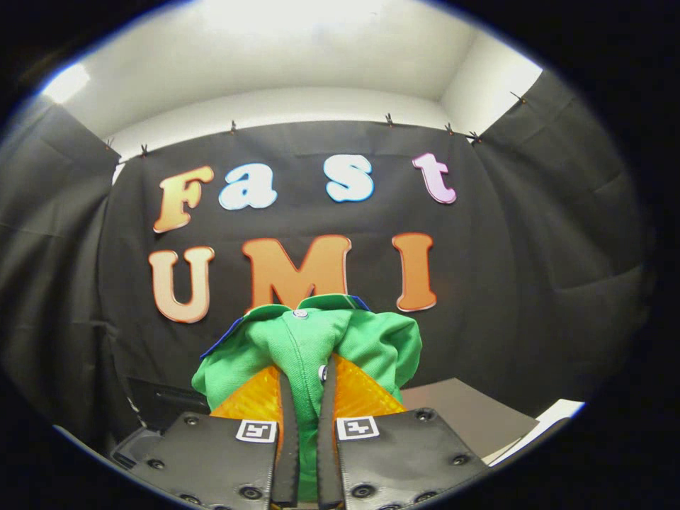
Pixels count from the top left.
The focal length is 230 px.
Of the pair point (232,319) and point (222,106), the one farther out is point (222,106).
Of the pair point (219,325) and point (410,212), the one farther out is point (410,212).
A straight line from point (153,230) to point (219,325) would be 58.0 cm long.
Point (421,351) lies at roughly 74.5 cm from the camera.
